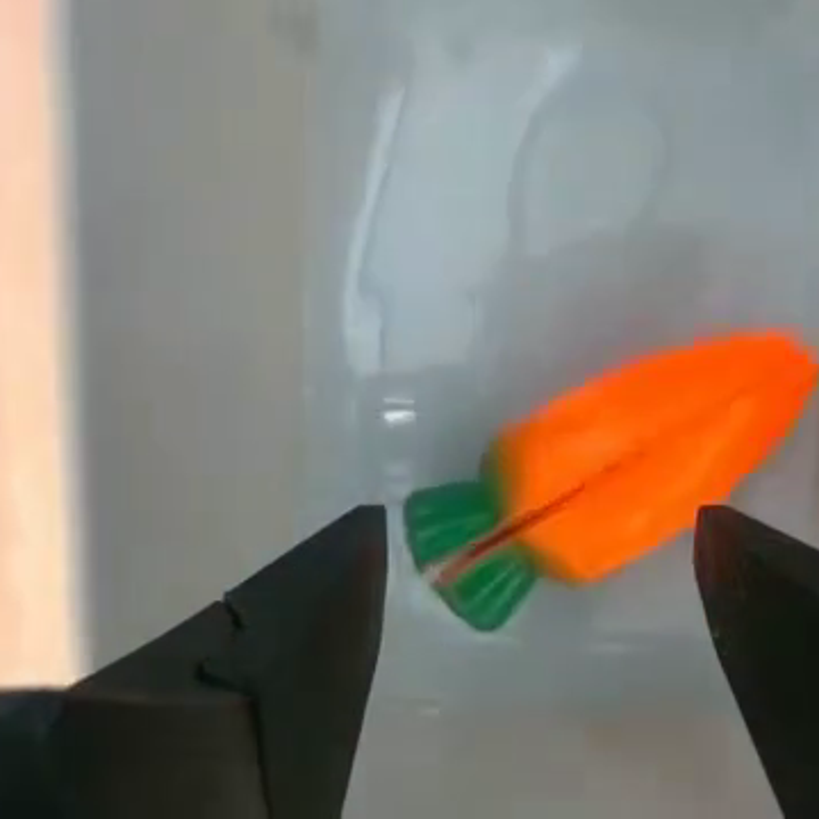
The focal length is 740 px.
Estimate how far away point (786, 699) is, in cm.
8.2
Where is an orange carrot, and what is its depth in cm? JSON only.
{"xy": [660, 444], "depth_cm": 14.5}
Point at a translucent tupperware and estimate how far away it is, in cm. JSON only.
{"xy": [203, 271], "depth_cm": 18.4}
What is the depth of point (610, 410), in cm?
14.6
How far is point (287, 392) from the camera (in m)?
0.186
